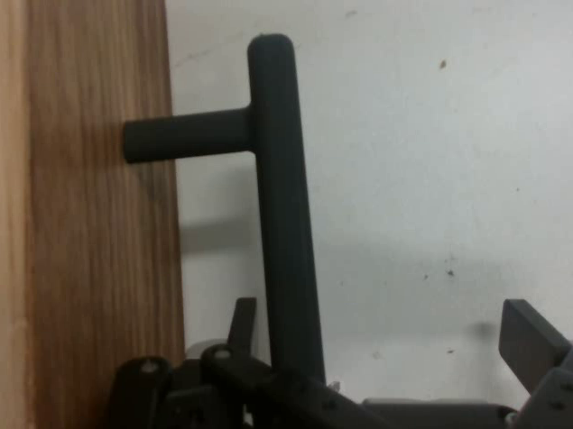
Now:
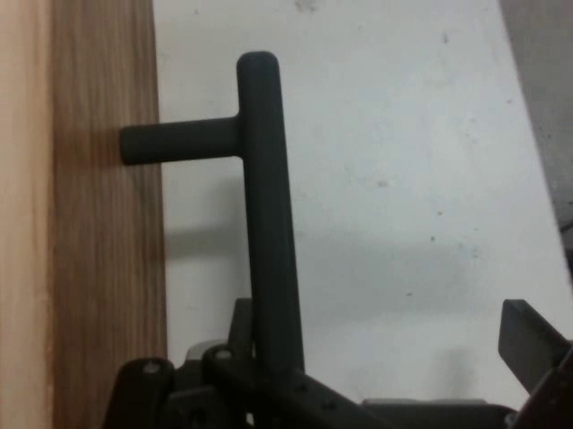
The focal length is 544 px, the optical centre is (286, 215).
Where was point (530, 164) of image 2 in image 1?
out of view
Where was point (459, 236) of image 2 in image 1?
out of view
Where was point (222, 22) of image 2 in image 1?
out of view
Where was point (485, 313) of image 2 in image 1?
out of view
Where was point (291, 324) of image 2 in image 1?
moved
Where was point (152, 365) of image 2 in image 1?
on the gripper
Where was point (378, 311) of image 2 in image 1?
out of view
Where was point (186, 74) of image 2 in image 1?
out of view
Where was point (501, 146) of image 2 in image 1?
out of view
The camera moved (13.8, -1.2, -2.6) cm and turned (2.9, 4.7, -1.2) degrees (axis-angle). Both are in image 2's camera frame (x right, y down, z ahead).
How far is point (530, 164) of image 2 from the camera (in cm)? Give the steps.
Match in image 1: out of view, so can't triangulate
Depth by eye ≈ 25.2 cm
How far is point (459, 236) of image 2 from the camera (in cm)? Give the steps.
Match in image 1: out of view, so can't triangulate
Depth by eye ≈ 24.7 cm
